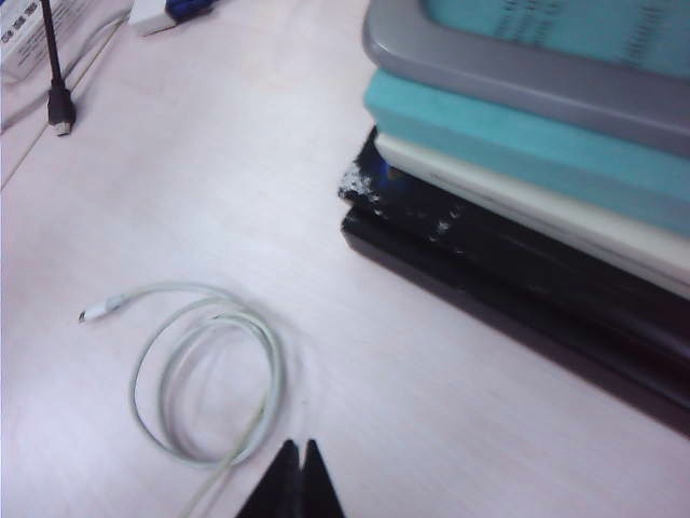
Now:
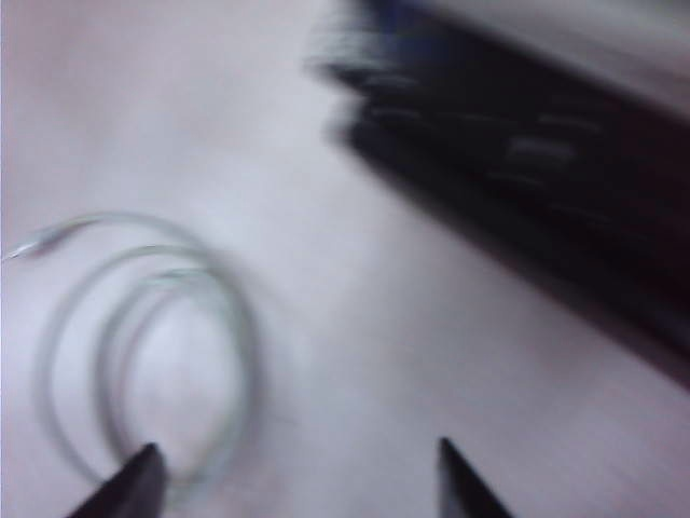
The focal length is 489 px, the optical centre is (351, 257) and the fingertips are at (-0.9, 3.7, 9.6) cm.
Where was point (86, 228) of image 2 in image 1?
[146, 296]
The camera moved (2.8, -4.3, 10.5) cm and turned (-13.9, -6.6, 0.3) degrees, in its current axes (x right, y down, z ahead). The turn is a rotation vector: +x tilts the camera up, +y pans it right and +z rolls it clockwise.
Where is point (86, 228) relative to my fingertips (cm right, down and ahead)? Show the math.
Match in image 1: (146, 296)
Lens distortion: small
Without the rotation = (146, 296) rotated by (13.9, 6.6, -0.3) degrees = (208, 178)
Disparity in x = 208 - 86 = 122 px
Pixels from centre = 208 - 351 = -143 px
Depth = (focal length × move right - pixels from centre × move ahead) / disparity = (489 × 2.8 - (-143) × 10.5) / 122 = (1369.2 - (-1501.5)) / 122 = 2870.7 / 122 = 23.5 cm
Right of the camera = (x - centre x) × depth / focal length = (86 - 351) × 23.5 / 489 = -12.7 cm
Down from the camera = (y - centre y) × depth / focal length = (228 - 257) × 23.5 / 489 = -1.4 cm
Offset = (right, down, depth) - fingertips = (-12.7, -1.4, 23.5) - (-0.9, 3.7, 9.6) = (-11.8, -5.1, 13.9) cm
Is that point where the fingertips would close? no
